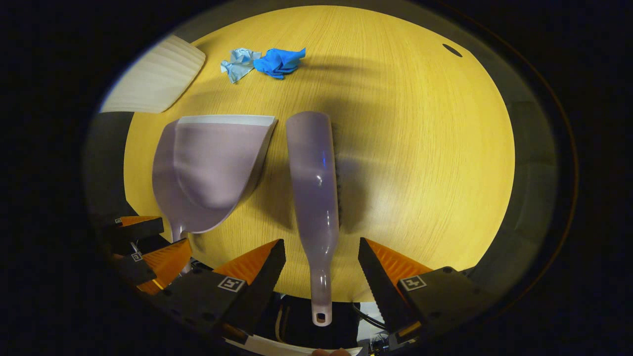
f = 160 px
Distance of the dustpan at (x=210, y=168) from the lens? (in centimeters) 18.2 cm
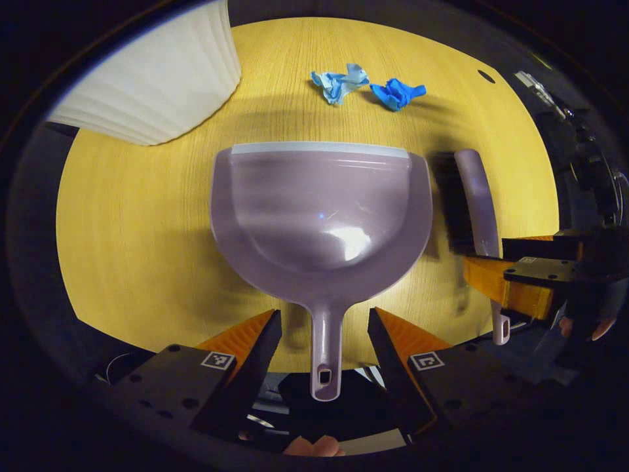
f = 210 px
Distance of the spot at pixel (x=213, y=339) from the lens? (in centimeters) 9.6 cm
